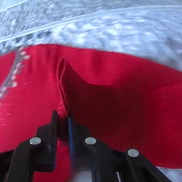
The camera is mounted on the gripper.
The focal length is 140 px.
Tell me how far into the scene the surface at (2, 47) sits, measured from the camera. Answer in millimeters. 308 millimeters.
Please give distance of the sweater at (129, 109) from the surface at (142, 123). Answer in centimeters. 2.7 centimeters.
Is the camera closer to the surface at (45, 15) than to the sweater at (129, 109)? No.
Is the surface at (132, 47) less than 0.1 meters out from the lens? No.
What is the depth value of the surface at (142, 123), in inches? 6.7 inches.
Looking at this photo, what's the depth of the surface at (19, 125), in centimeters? 21.7 centimeters.
